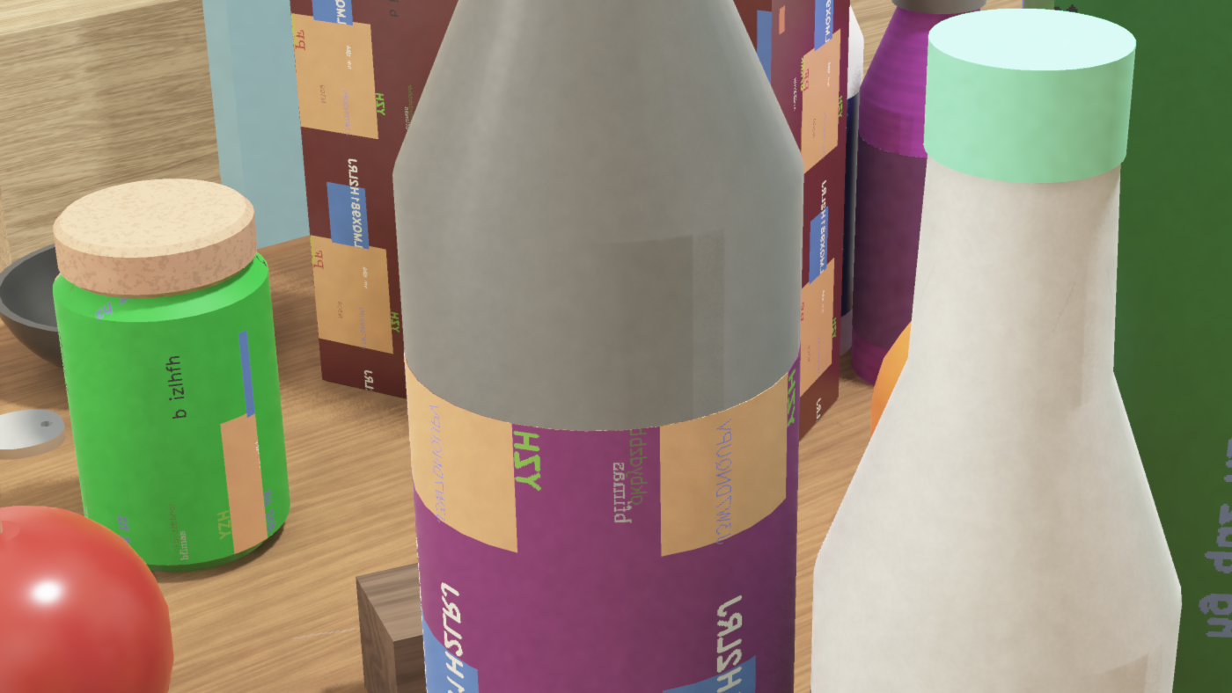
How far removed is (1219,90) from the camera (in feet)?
1.208

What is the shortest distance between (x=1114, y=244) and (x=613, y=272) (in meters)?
0.088

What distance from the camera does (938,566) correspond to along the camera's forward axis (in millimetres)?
335

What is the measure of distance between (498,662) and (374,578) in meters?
0.155

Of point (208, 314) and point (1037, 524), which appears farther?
point (208, 314)

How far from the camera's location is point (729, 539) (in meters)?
0.403

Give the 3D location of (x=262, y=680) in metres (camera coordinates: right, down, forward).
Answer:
(-0.094, 0.089, 0.581)

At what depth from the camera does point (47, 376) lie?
2.460ft

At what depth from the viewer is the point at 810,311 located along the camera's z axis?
0.683m

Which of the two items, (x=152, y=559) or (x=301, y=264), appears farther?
(x=301, y=264)

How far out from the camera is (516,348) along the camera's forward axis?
14.98 inches

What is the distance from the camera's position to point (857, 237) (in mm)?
722

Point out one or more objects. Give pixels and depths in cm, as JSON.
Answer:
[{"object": "jar", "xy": [172, 370], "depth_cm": 59.8}]

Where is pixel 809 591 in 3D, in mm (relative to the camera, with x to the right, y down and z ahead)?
(55, 69, 616)

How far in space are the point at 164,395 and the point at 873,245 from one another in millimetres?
242

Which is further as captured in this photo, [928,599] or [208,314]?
[208,314]

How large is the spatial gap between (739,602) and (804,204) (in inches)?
10.59

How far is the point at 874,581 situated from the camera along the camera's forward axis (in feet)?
1.123
